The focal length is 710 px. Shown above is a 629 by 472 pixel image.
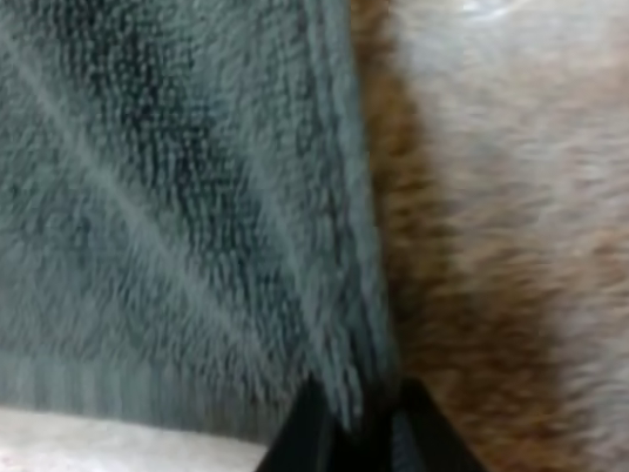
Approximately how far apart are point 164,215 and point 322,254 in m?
0.035

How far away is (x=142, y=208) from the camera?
135 mm

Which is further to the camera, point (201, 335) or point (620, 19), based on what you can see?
point (201, 335)

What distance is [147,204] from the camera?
5.26 inches

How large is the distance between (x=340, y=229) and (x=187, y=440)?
0.061 meters

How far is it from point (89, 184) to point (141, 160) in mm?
16

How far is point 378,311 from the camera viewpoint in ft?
0.362

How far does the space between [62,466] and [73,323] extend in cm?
3.4

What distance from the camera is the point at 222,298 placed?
0.436ft

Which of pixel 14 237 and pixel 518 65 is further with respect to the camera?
pixel 14 237

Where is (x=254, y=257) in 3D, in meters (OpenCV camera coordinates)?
(-0.011, 0.004, 0.129)

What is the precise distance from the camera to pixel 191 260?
0.134 m

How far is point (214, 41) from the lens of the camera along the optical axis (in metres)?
0.118

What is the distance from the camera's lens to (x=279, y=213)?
0.120m

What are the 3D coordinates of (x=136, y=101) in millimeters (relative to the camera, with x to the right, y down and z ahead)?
(-32, -24, 130)

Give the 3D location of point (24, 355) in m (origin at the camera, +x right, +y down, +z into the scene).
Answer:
(-0.066, 0.027, 0.164)

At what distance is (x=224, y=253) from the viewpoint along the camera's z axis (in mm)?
132

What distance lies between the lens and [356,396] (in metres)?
0.105

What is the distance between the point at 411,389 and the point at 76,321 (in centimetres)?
8.4
